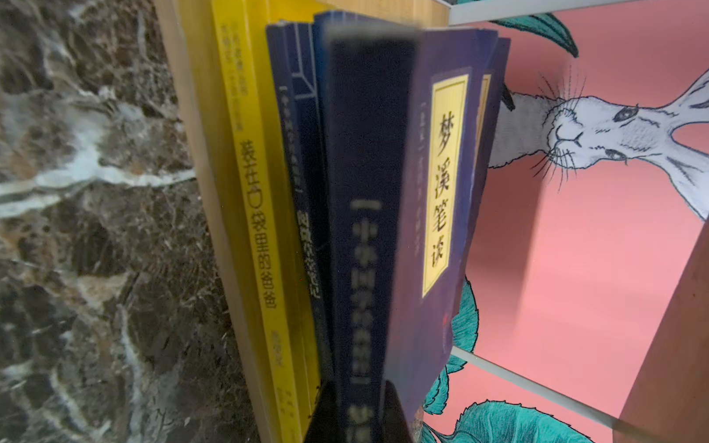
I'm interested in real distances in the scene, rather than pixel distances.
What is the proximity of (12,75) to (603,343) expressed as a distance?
49.6 cm

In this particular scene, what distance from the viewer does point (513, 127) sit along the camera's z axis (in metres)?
0.330

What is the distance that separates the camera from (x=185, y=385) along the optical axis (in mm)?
140

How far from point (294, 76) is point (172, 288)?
0.099m

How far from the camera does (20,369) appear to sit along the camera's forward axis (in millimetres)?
93

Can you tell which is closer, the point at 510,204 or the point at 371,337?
the point at 371,337

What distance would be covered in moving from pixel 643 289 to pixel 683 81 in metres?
0.187

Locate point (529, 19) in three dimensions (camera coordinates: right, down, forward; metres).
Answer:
(0.172, -0.185, 0.296)

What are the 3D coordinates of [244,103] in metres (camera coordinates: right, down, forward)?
(-0.033, -0.033, 0.089)

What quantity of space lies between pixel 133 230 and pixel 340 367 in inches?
3.81

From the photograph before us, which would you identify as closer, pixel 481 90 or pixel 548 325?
pixel 481 90

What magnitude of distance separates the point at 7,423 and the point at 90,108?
3.84 inches

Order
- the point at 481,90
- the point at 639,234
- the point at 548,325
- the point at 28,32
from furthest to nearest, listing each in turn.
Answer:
the point at 548,325, the point at 639,234, the point at 481,90, the point at 28,32

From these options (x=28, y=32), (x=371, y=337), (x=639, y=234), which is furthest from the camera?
(x=639, y=234)

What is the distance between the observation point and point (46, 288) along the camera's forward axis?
0.095 m

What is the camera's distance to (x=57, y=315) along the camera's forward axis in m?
0.098

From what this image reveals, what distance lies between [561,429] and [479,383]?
4.33 inches

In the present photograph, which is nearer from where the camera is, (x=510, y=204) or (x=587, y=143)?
(x=587, y=143)

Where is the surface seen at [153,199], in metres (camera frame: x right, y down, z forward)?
(-0.079, -0.008, 0.116)

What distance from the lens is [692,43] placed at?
0.243 meters

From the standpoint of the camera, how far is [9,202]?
86 mm

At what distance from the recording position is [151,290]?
0.396 ft

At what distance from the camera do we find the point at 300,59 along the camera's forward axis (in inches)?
3.45
